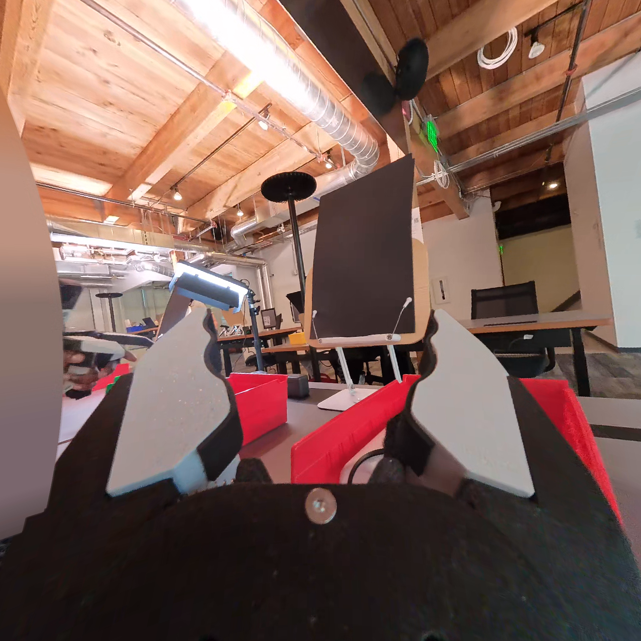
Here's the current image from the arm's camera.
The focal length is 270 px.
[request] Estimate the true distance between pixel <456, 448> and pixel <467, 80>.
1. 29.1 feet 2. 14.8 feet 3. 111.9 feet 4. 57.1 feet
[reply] 2. 14.8 feet
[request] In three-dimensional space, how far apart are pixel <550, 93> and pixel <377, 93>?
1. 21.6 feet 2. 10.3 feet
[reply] 2. 10.3 feet
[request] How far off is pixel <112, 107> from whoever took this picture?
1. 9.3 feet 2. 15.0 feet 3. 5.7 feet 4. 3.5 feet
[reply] 1. 9.3 feet
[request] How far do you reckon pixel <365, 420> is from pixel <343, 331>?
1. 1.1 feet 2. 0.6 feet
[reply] 1. 1.1 feet
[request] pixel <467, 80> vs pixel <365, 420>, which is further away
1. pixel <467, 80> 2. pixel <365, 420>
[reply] 1. pixel <467, 80>
